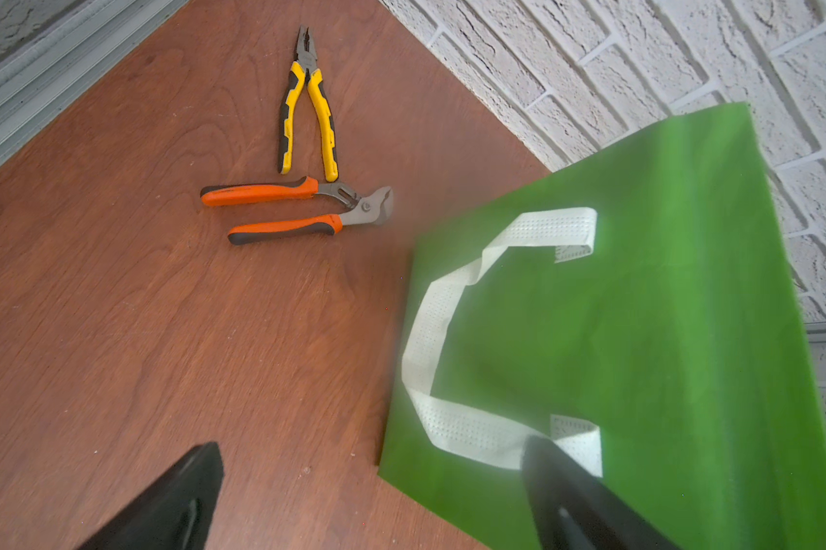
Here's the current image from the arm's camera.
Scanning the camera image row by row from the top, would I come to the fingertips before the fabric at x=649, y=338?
no
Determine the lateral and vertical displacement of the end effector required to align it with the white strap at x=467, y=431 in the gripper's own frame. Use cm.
right by 5.0; down by 6.5
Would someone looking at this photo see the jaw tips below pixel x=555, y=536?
no
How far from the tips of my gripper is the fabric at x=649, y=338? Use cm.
15.1
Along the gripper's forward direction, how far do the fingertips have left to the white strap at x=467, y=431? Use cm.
5.7
